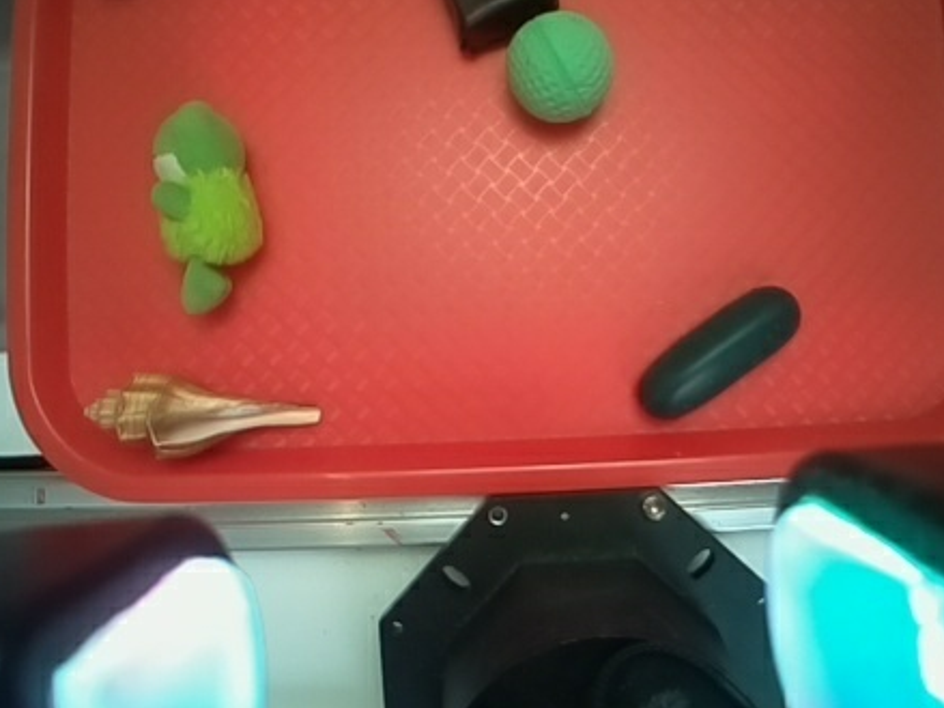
**Suppose someone pokes the green animal so it slides left in the picture; does it go toward the centre or away from the centre of the frame?**
away from the centre

**Which border of the image, left or right, is nearer to the green animal?**
left

